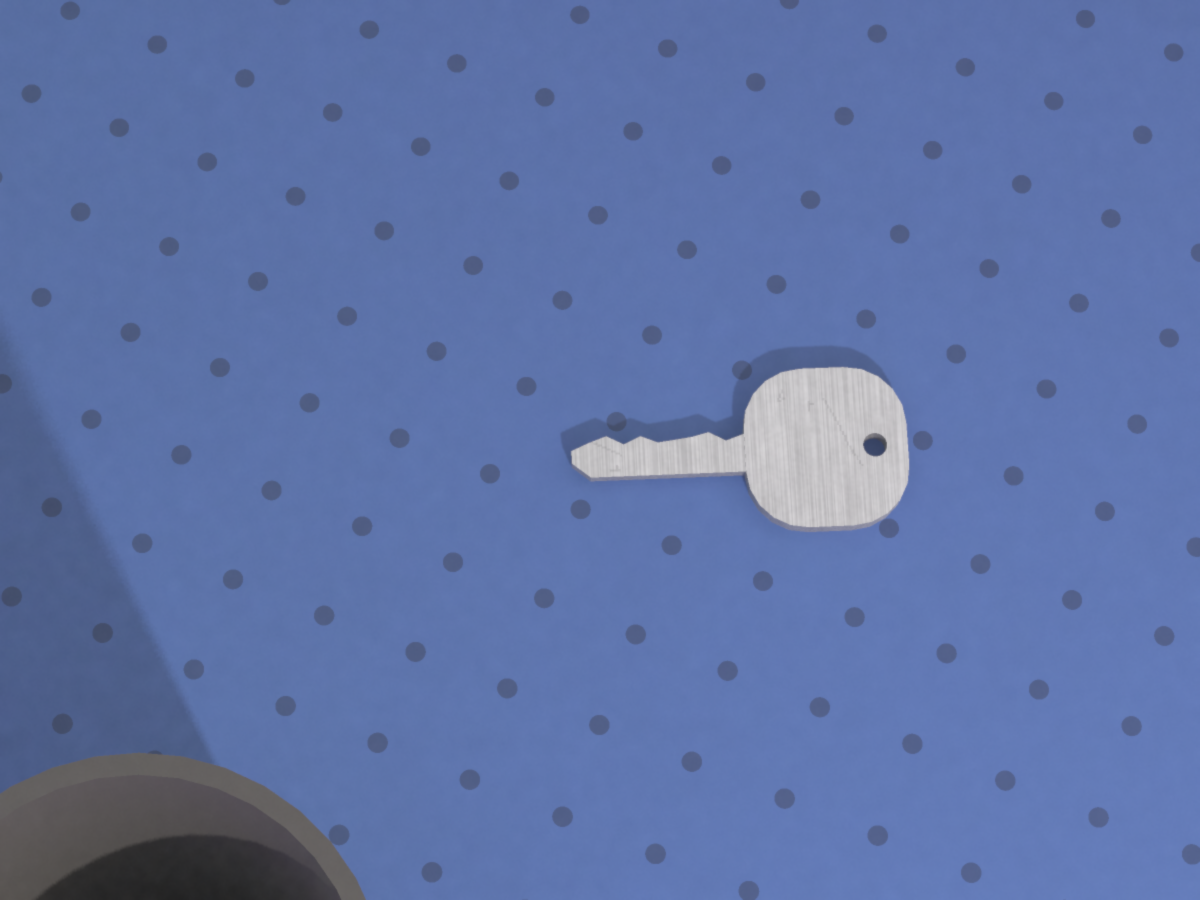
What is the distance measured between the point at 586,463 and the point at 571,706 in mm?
40

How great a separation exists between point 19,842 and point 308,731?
0.090 metres

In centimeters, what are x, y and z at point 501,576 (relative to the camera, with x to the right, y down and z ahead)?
(-1.6, 2.1, 56.9)

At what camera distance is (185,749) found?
56.0 cm

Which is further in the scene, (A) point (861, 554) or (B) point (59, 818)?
(A) point (861, 554)

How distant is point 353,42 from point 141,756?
166 millimetres

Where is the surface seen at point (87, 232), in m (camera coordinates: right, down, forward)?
(-0.086, -0.036, 0.581)

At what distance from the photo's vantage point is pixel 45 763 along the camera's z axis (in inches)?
22.02

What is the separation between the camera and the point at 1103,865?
56.0 cm

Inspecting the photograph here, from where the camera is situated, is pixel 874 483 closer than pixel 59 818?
No

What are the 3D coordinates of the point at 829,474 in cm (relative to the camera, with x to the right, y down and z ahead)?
(3.8, 0.4, 57.1)

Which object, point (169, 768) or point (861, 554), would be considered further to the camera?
point (861, 554)

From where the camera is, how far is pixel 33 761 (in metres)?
0.559

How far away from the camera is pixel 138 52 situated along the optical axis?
589 mm

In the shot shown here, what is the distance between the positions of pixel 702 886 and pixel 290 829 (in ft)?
0.359

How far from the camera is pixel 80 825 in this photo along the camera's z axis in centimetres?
48.6

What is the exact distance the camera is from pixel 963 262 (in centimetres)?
58.4

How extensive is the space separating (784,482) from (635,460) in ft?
0.081

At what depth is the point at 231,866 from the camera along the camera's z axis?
0.508 meters

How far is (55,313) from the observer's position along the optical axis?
1.895 feet
